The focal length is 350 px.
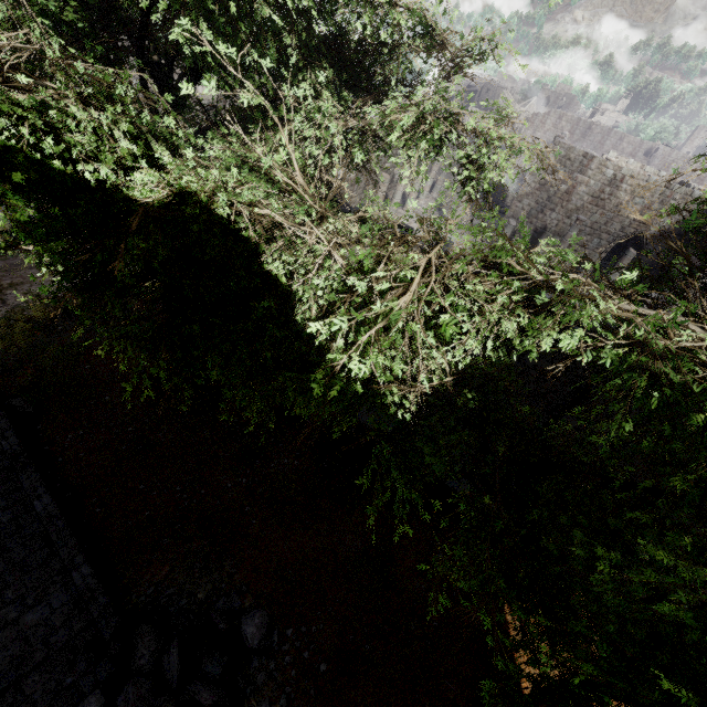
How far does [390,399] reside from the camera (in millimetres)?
3516

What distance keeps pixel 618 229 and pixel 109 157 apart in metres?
28.2

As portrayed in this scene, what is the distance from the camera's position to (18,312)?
1268 cm

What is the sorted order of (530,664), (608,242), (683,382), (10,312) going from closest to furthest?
1. (683,382)
2. (530,664)
3. (10,312)
4. (608,242)

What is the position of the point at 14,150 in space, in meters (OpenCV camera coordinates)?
(-3.56, -2.13, 3.72)

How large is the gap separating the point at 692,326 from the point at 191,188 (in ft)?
16.7

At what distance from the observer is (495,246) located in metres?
3.15

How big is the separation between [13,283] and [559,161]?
29108 mm

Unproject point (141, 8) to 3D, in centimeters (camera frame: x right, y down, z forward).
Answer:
(-306, -500, 512)

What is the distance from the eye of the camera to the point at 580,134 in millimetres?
58562

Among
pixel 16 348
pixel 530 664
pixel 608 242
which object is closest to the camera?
pixel 530 664

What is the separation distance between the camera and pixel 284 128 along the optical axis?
581cm

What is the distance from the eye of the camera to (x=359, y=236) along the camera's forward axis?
4.07m

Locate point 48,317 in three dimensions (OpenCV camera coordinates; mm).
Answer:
(-11057, -1300, 12797)

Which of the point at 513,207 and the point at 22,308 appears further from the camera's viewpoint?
the point at 513,207

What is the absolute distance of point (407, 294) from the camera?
2.60m

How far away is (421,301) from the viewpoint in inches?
103

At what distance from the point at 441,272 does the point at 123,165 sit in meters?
4.56

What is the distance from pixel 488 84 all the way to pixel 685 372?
89.6 metres

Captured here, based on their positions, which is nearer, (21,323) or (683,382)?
(683,382)

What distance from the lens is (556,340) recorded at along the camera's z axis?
9070 millimetres

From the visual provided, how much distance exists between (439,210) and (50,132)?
27768 mm
